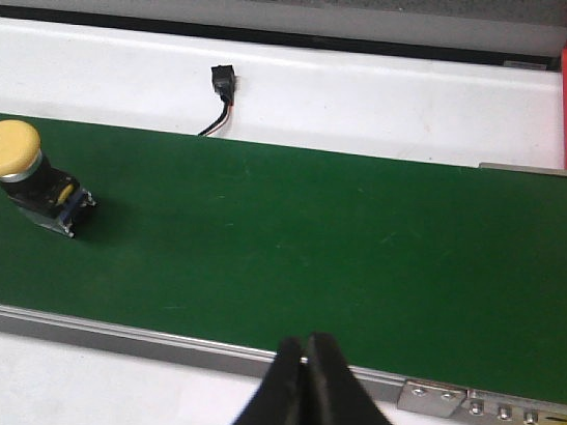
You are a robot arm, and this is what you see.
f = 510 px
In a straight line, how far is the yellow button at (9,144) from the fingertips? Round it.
I'd put it at 10 in.
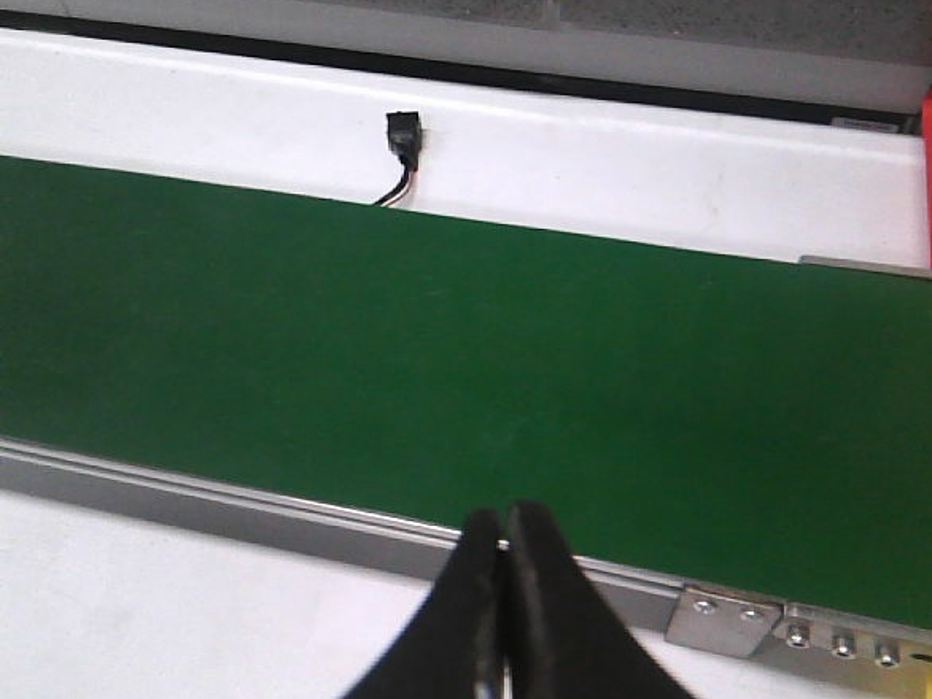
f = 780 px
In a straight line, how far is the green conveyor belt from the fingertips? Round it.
I'd put it at 8 in.
